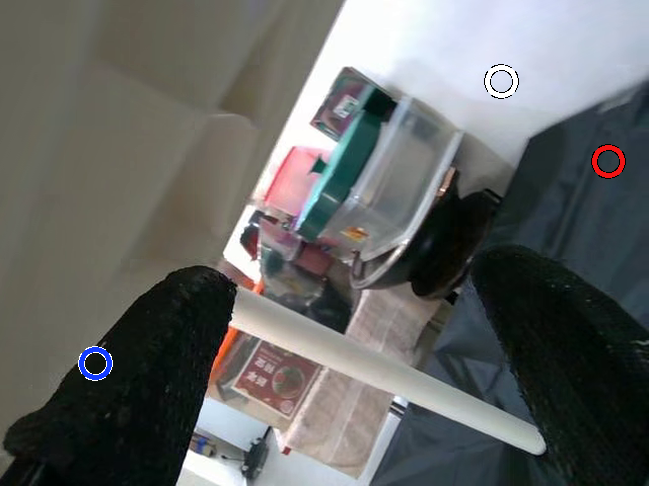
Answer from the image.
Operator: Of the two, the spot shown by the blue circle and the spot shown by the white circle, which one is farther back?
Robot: spot shown by the white circle
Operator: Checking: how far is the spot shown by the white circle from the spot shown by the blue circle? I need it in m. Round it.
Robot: 0.78
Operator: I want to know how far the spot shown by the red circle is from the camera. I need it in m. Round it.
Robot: 0.54
